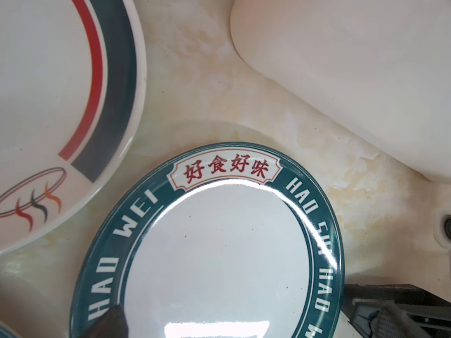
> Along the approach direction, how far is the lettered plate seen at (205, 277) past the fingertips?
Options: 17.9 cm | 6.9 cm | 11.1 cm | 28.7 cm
6.9 cm
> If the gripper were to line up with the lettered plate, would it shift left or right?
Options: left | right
left
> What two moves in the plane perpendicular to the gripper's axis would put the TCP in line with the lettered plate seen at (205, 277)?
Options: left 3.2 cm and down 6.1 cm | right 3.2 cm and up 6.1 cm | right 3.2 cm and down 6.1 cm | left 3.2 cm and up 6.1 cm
left 3.2 cm and down 6.1 cm
